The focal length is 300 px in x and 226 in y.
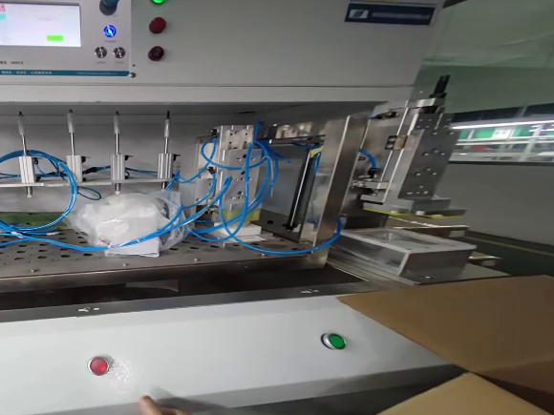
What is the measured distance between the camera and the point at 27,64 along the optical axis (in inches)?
18.09

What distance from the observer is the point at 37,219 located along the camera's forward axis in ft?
2.477

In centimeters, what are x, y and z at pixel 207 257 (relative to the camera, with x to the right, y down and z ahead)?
(-12.3, 14.0, 67.9)

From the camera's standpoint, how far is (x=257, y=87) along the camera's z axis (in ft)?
2.605

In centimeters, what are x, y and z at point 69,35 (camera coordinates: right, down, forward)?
(-34.4, -44.2, 49.9)

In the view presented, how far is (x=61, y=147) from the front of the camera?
0.865m

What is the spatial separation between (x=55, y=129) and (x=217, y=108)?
0.609m

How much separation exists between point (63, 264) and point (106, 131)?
2.911ft

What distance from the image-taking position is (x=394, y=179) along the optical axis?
33.74 inches

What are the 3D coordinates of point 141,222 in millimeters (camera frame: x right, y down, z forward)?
(-267, 39, 656)

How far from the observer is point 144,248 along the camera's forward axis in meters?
0.603

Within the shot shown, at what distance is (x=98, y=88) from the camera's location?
559 mm

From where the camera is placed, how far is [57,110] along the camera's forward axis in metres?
0.716

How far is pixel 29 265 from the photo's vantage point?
0.455m
